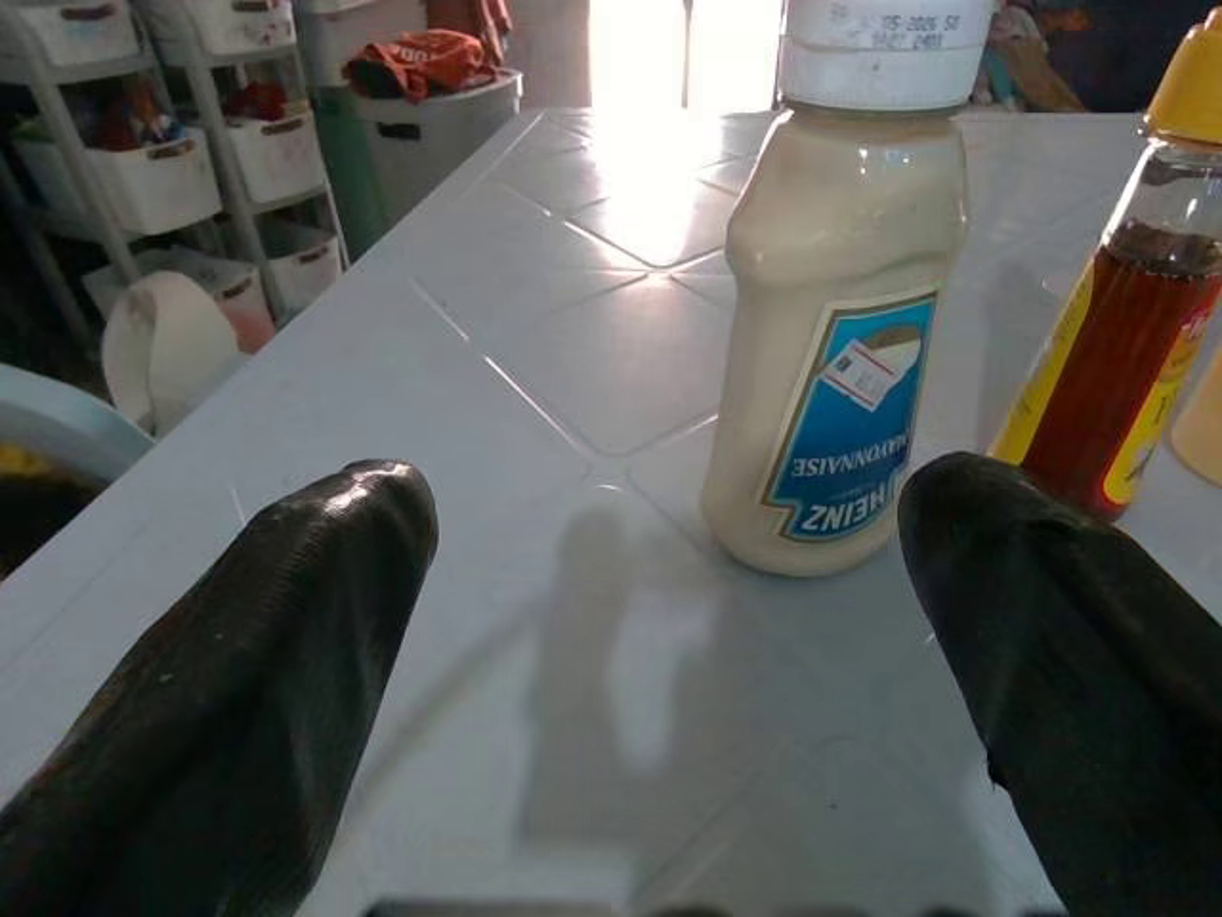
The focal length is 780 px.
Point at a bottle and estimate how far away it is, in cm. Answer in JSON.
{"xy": [850, 214], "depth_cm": 15.8}
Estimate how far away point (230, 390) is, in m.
0.32
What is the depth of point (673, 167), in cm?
57.4
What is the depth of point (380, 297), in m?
0.39
